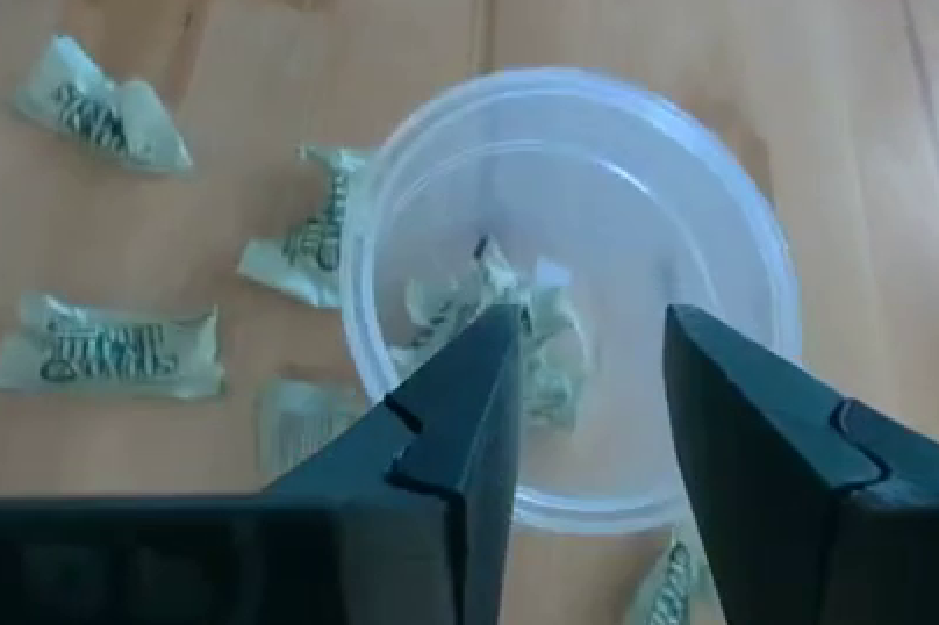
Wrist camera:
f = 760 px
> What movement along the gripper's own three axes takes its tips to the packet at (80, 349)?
In gripper coordinates, the offset from the fingertips to the packet at (80, 349) is 132 mm to the left, 47 mm down and 78 mm forward.
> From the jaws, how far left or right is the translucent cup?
The horizontal offset in the image from the tool tip to the translucent cup is 8 mm to the left.
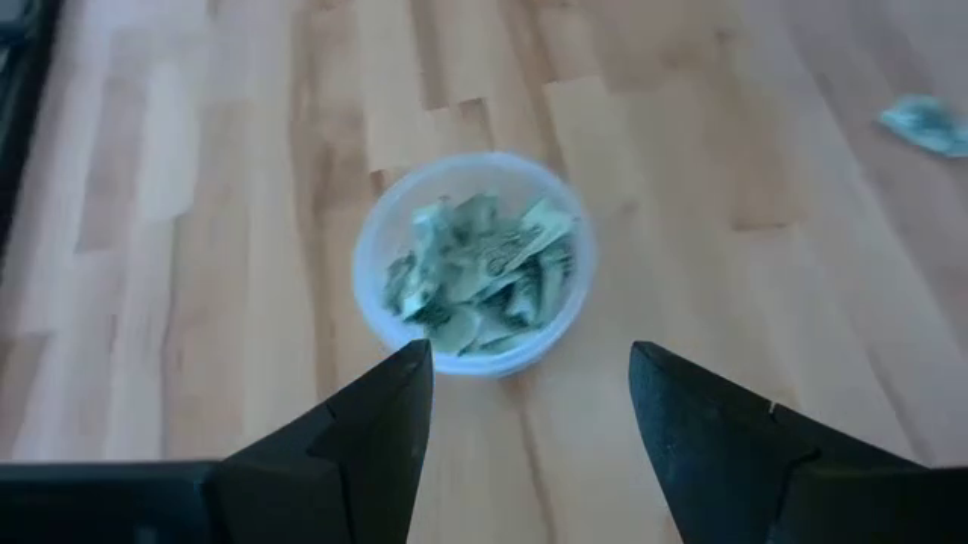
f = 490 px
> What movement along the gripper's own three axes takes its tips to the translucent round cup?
In gripper coordinates, the offset from the fingertips to the translucent round cup is 23 mm to the left, 20 mm up and 142 mm forward.
